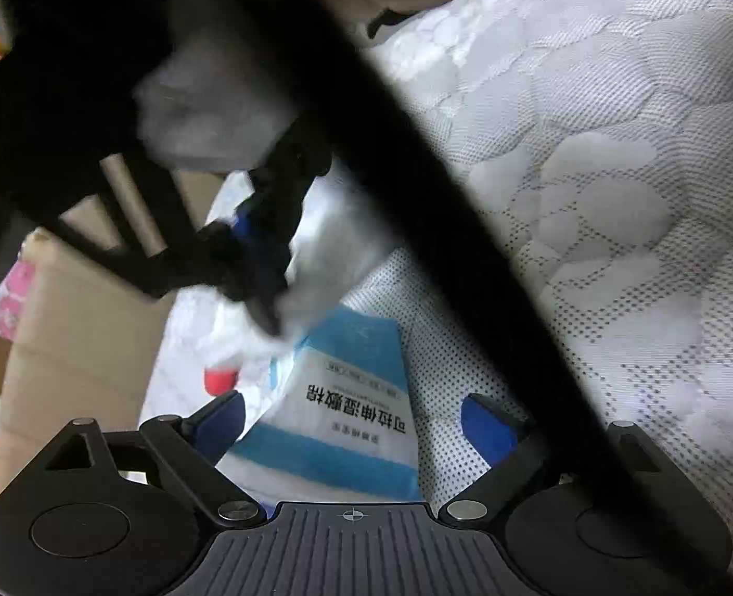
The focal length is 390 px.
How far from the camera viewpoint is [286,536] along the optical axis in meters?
0.05

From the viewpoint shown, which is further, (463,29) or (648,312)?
(463,29)

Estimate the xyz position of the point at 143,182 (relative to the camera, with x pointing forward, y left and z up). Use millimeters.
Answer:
(96, 64, 33)

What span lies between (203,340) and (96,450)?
428mm

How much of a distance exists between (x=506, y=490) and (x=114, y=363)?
0.85 metres

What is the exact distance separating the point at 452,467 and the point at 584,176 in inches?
5.11

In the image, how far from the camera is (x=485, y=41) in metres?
0.24

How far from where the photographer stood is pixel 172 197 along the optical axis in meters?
0.10

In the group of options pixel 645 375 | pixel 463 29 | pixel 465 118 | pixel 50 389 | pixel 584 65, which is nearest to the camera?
pixel 645 375

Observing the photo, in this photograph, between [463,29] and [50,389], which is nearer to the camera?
[463,29]

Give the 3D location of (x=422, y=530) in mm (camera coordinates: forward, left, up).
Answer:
(57, -10, -39)

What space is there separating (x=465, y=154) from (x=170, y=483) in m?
0.21

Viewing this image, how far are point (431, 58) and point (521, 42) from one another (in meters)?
0.10

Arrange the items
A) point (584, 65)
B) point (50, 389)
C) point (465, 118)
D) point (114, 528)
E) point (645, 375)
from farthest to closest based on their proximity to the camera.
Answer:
1. point (50, 389)
2. point (465, 118)
3. point (584, 65)
4. point (645, 375)
5. point (114, 528)

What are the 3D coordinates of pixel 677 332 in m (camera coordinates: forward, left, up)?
(0.093, -0.097, -0.010)

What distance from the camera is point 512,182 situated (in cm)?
17.3

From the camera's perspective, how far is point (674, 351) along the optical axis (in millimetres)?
92

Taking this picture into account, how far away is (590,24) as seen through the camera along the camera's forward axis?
0.514ft

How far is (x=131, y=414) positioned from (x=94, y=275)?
1.014ft

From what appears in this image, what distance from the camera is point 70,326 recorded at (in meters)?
0.65

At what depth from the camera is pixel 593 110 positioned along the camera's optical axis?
14.5 centimetres

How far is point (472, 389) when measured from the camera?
0.15m
